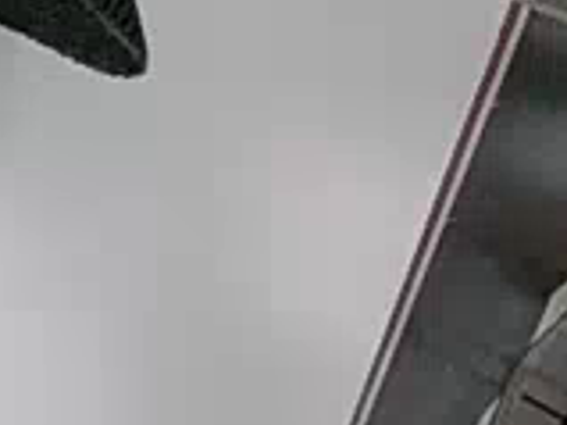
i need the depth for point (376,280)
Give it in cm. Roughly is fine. 59 centimetres
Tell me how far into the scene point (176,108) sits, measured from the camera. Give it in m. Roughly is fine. 0.34 metres
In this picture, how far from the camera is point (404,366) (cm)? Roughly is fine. 357 centimetres
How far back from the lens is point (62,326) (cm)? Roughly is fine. 34 centimetres
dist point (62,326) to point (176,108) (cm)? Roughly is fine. 10 centimetres
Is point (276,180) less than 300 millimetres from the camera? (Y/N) N
